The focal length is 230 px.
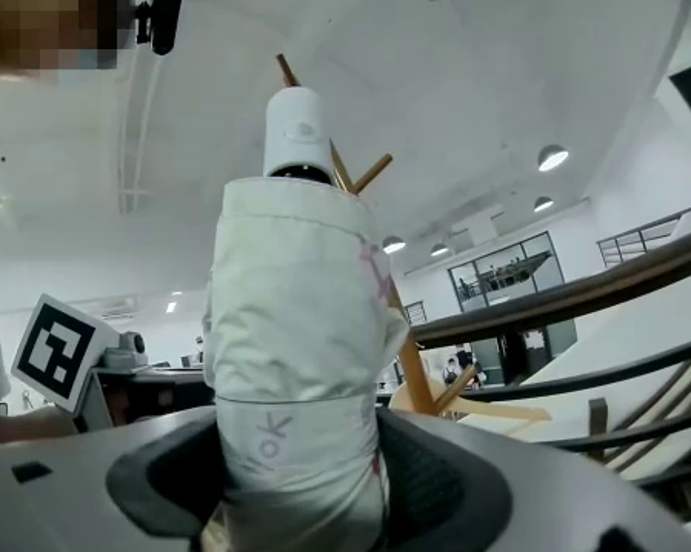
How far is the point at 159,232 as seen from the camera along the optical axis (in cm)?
270.9

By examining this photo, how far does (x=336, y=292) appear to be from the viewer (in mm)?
85

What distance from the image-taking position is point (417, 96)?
98.40 inches

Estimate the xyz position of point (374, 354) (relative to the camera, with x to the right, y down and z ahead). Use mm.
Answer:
(13, 32, 93)

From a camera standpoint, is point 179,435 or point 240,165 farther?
point 240,165

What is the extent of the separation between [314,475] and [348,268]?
79mm

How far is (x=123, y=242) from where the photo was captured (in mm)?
2344

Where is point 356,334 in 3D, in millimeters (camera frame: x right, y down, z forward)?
(4, 22, 88)

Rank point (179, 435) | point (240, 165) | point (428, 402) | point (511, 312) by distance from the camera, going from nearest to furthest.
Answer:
point (179, 435), point (428, 402), point (511, 312), point (240, 165)

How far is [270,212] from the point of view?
3.24 inches

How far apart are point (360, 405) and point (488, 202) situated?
5.994 metres

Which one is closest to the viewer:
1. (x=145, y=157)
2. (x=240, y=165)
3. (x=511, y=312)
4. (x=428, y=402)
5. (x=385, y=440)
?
(x=385, y=440)

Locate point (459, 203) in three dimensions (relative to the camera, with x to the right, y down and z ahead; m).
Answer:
(2.599, -1.639, 5.107)

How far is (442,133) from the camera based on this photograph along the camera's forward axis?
3134 millimetres

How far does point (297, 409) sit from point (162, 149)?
315.8cm

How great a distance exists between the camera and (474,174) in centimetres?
416.9

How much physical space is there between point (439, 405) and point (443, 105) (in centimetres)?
355.7

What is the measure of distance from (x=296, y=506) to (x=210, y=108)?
2.906 m

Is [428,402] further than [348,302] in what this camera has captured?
Yes

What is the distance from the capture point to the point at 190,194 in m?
2.765

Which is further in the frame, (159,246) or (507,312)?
(159,246)

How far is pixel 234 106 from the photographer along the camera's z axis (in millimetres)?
1993

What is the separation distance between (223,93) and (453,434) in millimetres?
2834
